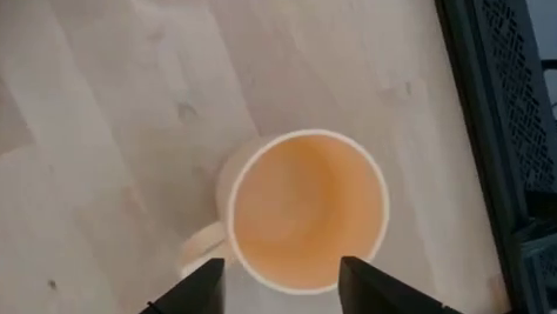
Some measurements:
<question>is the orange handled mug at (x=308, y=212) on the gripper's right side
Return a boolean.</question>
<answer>true</answer>
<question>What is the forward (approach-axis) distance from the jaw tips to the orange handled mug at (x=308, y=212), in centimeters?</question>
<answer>16.5</answer>
